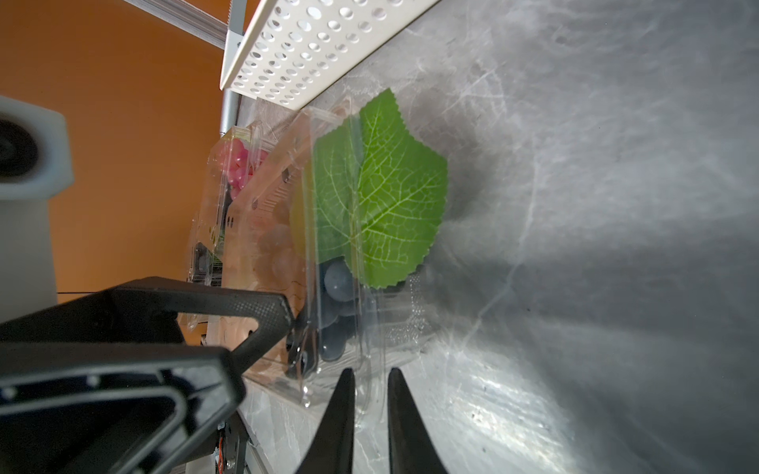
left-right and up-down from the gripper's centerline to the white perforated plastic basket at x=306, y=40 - left by 5.1 centimetres, up by 11.9 centimetres
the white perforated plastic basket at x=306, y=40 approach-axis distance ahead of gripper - 17.9 centimetres
